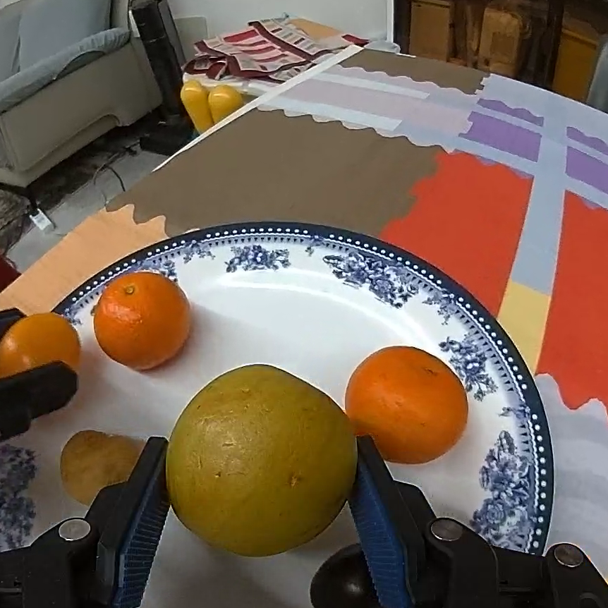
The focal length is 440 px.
The large yellow-green fruit at <262, 450> is roughly 4 cm across.
Of the large yellow-green fruit at <262, 450> and the small orange fruit at <407, 399>, the one in front from the camera's view is the large yellow-green fruit.
The actual distance between the small orange fruit at <407, 399> and the large yellow-green fruit at <262, 450> is close to 5 cm.
